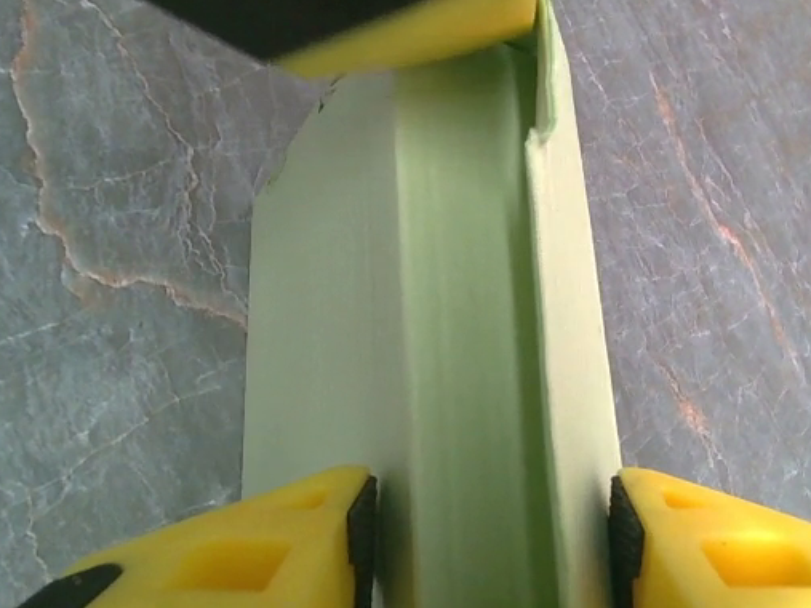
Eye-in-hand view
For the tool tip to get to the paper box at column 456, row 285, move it 0.6 cm to the left, 3.2 cm up and 0.9 cm forward.
